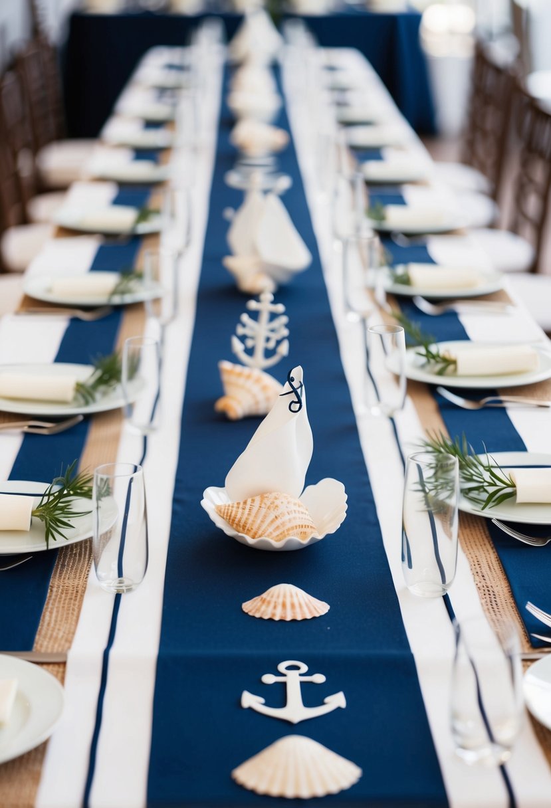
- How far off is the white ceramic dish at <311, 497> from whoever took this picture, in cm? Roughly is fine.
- 199 centimetres
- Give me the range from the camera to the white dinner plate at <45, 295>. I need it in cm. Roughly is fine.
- 288 centimetres
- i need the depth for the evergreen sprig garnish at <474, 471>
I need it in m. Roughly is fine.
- 2.08 metres
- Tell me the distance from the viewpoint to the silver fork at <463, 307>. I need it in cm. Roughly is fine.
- 286 centimetres
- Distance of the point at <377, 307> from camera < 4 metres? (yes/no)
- yes
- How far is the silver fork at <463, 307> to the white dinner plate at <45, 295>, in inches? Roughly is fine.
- 29 inches
